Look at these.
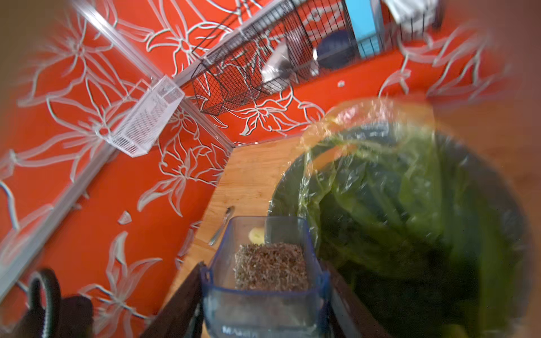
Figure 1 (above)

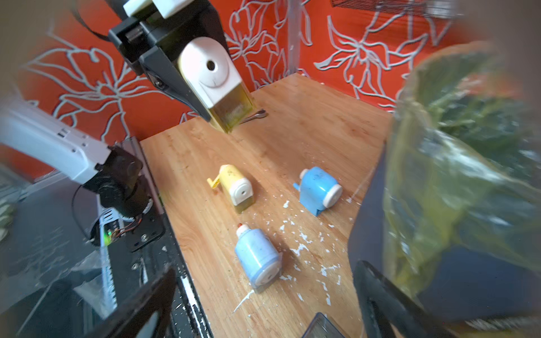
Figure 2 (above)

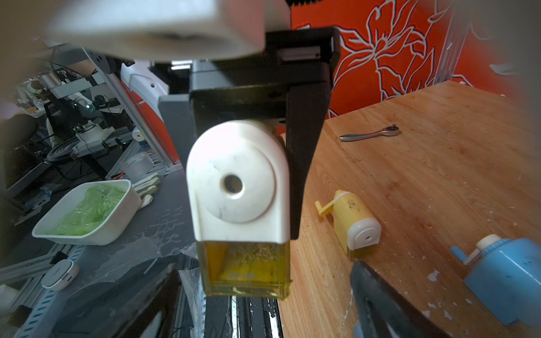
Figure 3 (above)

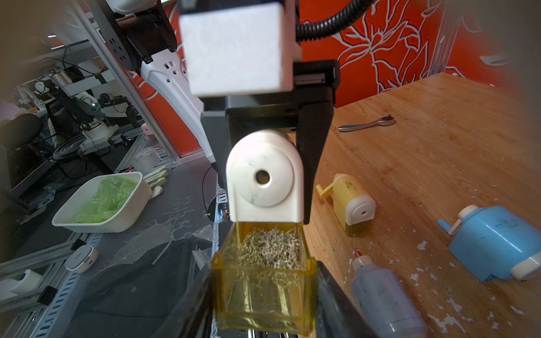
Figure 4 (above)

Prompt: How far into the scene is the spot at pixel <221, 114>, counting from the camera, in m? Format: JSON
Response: {"estimate_m": 0.123}

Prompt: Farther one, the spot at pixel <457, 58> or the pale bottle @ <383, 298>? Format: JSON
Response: {"estimate": "spot at pixel <457, 58>"}

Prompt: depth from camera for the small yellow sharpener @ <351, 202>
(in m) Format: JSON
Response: {"estimate_m": 0.305}

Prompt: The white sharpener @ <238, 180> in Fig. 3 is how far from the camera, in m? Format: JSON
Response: {"estimate_m": 0.077}

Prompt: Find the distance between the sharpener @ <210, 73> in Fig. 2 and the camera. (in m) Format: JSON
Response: {"estimate_m": 0.175}

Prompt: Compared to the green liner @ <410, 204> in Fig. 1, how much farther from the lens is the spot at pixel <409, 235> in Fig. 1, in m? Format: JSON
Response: {"estimate_m": 0.047}

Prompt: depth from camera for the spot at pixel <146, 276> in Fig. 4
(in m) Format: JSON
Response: {"estimate_m": 0.395}

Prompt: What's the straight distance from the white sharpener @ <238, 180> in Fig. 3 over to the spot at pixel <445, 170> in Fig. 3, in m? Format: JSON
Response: {"estimate_m": 0.507}

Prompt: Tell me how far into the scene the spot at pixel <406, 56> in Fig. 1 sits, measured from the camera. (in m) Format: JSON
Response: {"estimate_m": 0.464}

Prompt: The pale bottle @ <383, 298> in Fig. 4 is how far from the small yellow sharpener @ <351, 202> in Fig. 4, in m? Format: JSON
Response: {"estimate_m": 0.129}

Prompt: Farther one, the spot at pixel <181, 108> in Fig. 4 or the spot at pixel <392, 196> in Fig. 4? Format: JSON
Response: {"estimate": "spot at pixel <392, 196> in Fig. 4"}

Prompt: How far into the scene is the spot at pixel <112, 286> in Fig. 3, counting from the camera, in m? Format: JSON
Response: {"estimate_m": 0.384}

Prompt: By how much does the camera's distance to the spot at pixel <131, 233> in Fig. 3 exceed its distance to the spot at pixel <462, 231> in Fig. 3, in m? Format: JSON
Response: {"estimate_m": 0.173}

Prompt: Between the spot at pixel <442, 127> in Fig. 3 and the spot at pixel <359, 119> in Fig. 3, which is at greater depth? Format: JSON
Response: {"estimate": "spot at pixel <359, 119> in Fig. 3"}

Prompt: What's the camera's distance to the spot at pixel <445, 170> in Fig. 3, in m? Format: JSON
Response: {"estimate_m": 0.398}

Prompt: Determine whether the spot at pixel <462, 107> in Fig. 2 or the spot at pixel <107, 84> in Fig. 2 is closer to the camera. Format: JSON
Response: {"estimate": "spot at pixel <462, 107> in Fig. 2"}

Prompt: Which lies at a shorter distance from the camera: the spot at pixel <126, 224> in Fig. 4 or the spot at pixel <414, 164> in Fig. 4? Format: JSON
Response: {"estimate": "spot at pixel <414, 164> in Fig. 4"}

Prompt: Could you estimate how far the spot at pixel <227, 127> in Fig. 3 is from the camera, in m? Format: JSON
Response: {"estimate_m": 0.075}

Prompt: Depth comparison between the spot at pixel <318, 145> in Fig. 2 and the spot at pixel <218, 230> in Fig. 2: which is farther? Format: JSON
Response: {"estimate": "spot at pixel <318, 145> in Fig. 2"}

